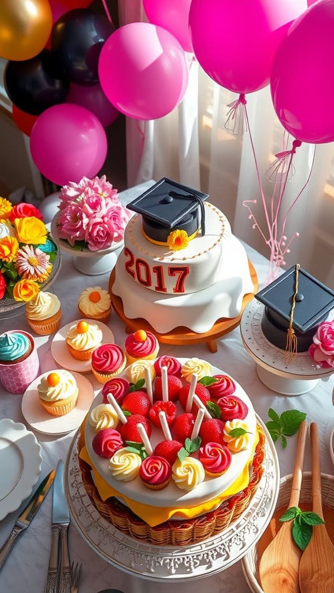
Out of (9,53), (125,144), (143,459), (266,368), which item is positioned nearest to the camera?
(143,459)

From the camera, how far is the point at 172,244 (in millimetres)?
1263

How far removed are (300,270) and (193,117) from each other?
38.4 inches

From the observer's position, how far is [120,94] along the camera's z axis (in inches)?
57.4

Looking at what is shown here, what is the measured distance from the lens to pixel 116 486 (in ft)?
3.11

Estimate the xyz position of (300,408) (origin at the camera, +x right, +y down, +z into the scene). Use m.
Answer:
(0.32, 0.27, 1.27)

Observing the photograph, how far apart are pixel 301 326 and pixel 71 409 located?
566 millimetres

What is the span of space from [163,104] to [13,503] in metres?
1.08

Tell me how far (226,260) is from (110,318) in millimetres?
376

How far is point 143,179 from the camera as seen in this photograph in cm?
226

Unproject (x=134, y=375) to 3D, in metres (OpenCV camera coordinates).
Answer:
(-0.07, 0.16, 1.10)

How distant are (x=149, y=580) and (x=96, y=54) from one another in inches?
58.9

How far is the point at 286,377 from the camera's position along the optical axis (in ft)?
3.84

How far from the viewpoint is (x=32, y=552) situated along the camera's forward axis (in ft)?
3.48

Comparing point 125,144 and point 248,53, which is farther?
point 125,144

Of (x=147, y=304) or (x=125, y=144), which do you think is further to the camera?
(x=125, y=144)

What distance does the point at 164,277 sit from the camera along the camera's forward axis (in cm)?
129

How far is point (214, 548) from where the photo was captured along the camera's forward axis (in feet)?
3.19

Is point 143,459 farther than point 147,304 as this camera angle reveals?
No

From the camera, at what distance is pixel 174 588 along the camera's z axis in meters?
1.03

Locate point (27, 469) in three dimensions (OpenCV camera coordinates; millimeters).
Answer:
(-298, 370, 1130)

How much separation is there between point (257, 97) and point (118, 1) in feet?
2.33

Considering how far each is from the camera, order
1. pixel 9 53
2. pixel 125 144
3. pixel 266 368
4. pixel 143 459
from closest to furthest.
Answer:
1. pixel 143 459
2. pixel 266 368
3. pixel 9 53
4. pixel 125 144
